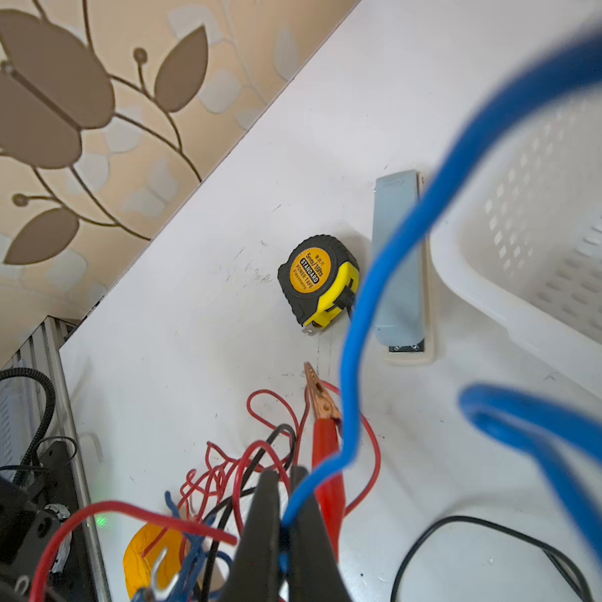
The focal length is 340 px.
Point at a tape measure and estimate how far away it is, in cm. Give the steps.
Pixel: (319, 272)
Edge pixels: (287, 300), (355, 260)
Size in the image = √((355 - 287)² + (300 - 260)²) = 79 px
Actual size ≈ 6.8 cm
Depth = focal length × actual size / size in the image = 340 × 6.8 / 79 = 29.3 cm
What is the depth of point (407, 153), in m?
0.34
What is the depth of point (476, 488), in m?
0.22
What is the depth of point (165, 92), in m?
0.47
